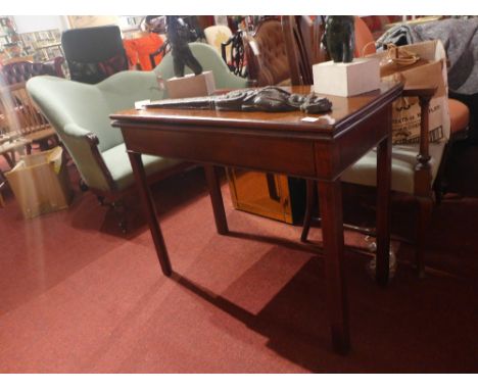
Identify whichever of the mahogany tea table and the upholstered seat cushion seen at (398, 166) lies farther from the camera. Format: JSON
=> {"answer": "upholstered seat cushion"}
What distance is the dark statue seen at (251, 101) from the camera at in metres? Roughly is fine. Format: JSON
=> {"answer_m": 1.7}
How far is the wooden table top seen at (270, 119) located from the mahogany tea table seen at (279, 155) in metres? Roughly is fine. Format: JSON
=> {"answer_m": 0.1}
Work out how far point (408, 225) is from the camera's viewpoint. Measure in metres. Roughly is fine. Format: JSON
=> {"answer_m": 2.5}
